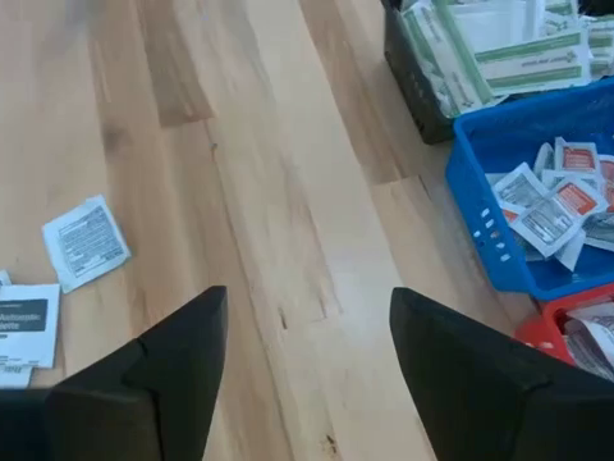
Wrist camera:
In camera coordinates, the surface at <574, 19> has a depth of 274 mm.
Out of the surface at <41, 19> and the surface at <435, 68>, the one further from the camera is the surface at <41, 19>.
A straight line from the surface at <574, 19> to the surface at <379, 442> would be 286 mm long.
